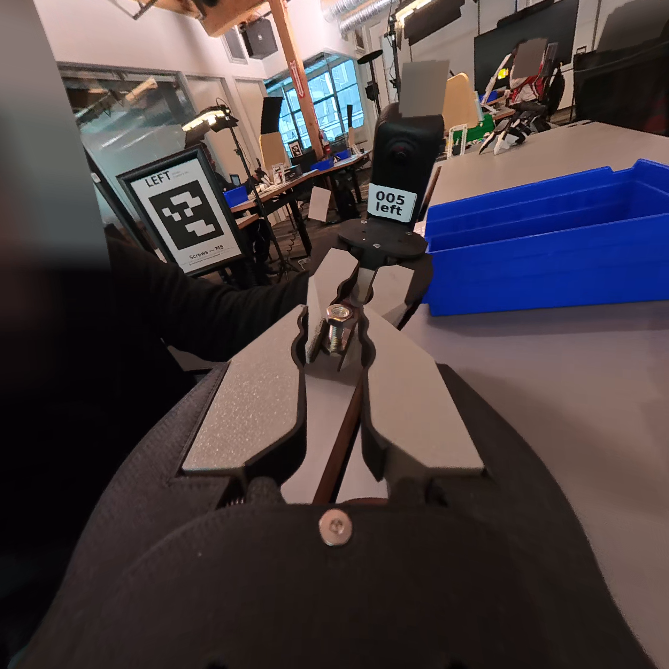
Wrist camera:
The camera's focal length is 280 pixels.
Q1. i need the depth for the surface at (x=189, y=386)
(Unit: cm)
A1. Estimated at 51.9 centimetres.

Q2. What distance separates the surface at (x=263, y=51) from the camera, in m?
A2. 4.693 metres or so.

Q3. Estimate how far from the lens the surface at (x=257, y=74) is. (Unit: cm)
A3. Roughly 492.9 centimetres.

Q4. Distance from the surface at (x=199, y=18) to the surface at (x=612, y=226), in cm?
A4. Approximately 618.9 centimetres.

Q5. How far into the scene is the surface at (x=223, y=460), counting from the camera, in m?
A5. The depth is 0.064 metres.

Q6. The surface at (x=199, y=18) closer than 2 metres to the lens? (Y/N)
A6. N.

